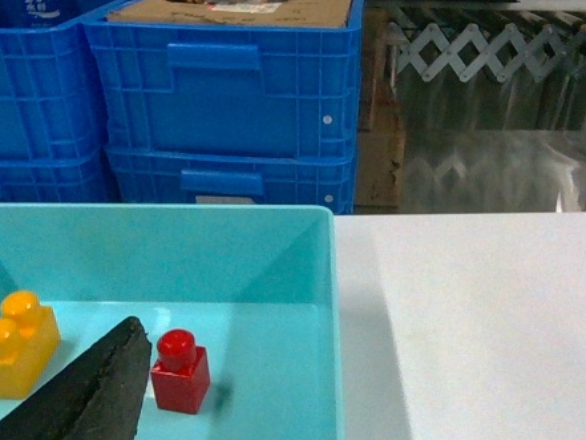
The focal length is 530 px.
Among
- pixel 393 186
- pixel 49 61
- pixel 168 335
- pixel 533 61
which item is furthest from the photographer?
pixel 533 61

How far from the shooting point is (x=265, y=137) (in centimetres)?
65.3

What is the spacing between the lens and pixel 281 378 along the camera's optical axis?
0.42 m

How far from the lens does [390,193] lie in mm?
1122

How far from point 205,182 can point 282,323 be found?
10.47 inches

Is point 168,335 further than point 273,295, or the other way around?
point 273,295

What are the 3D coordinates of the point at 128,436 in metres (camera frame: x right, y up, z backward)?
(-0.028, -0.037, -0.095)

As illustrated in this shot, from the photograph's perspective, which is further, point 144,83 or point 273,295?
point 144,83

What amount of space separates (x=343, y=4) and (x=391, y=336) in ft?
1.67

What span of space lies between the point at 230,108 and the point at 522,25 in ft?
3.84

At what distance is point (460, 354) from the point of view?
0.44 metres

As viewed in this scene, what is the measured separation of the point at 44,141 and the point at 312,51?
0.34m

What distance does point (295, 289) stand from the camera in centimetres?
48.4

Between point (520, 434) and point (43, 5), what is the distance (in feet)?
3.00

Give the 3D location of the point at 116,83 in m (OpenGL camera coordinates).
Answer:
(-0.211, 0.164, -0.640)

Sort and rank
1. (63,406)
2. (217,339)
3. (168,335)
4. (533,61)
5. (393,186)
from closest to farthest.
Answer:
(63,406)
(168,335)
(217,339)
(393,186)
(533,61)

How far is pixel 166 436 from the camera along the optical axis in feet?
1.23

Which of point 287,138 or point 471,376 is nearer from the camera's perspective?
point 471,376

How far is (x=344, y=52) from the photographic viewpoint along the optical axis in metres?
0.59

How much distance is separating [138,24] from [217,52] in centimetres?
9.9

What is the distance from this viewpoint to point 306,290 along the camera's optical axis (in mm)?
484

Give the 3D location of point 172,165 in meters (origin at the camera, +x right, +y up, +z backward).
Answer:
(-0.153, 0.069, -0.683)

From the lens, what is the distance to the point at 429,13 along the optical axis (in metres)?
1.51
